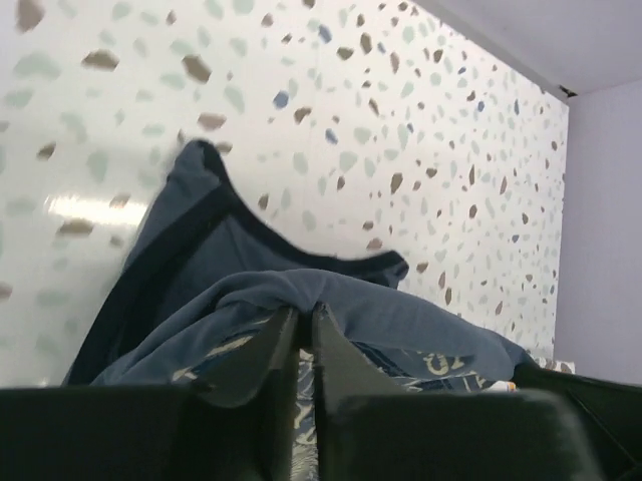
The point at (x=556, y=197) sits 626 millimetres from the camera.
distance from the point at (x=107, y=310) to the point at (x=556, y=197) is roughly 646 millimetres
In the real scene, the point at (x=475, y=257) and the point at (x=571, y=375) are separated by 251 millimetres, point to point.
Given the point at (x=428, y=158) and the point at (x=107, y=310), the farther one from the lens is the point at (x=428, y=158).
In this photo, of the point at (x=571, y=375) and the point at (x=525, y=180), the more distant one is the point at (x=525, y=180).
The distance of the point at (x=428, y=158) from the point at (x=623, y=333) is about 450 millimetres.
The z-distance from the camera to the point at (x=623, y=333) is 601 millimetres.
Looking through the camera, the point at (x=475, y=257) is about 496 millimetres away.
